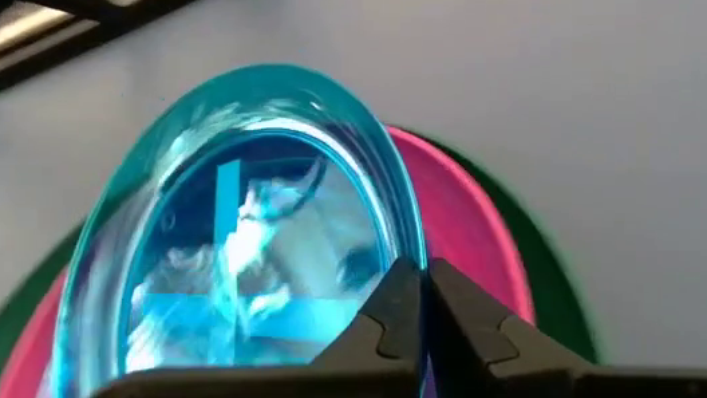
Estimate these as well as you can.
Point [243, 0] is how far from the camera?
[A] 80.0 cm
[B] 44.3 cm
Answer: [B] 44.3 cm
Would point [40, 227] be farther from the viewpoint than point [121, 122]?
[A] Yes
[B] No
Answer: [B] No
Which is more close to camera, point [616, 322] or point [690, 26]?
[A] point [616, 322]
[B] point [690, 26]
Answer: [A] point [616, 322]
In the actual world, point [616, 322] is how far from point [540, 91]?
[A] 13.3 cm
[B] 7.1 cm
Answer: [A] 13.3 cm
